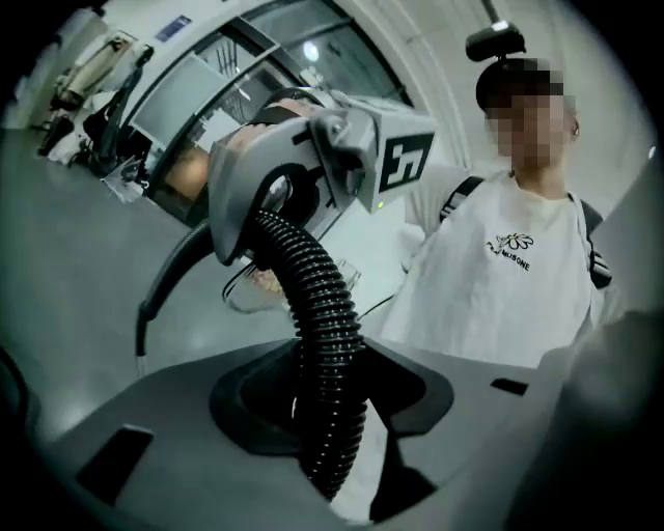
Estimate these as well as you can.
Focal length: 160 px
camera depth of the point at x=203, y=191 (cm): 171.0
